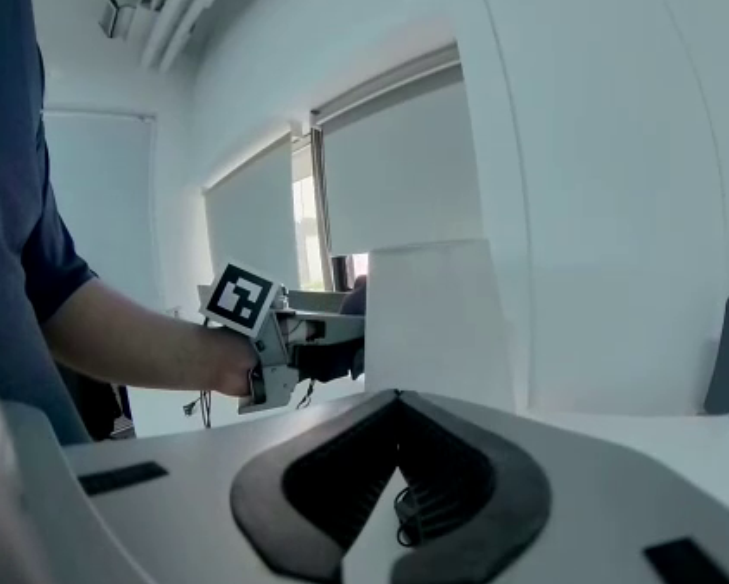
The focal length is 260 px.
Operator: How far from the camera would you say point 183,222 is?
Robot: 1885 mm.
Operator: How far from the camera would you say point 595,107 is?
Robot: 322 mm.
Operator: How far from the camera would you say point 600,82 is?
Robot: 296 mm.
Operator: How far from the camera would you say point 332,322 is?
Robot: 293 mm.
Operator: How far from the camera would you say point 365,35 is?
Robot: 626 mm.
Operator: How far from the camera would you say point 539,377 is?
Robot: 522 mm.
